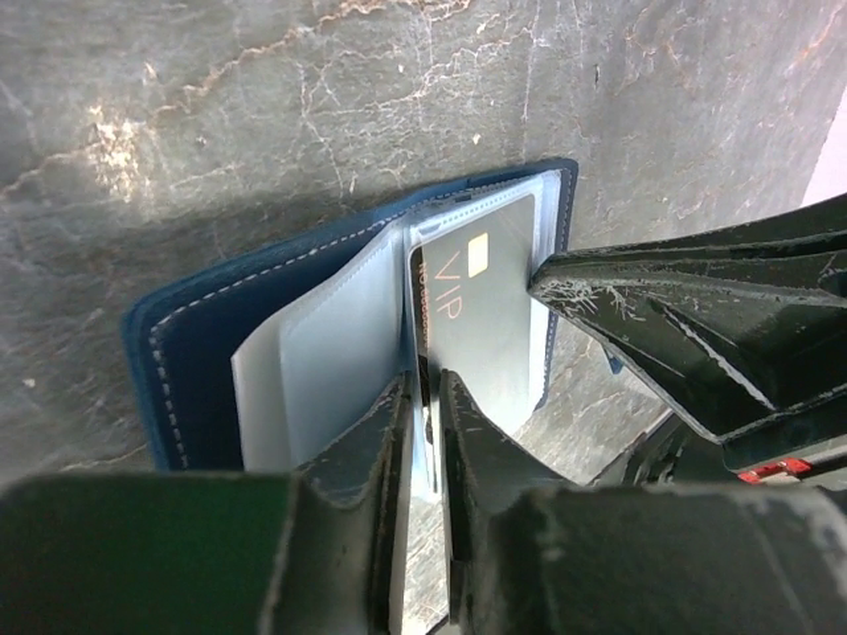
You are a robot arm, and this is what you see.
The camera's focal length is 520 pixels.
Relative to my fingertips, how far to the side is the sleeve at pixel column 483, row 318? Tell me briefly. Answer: Roughly 2 centimeters to the right.
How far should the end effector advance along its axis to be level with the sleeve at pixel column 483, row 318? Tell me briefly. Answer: Looks like 2 centimeters.
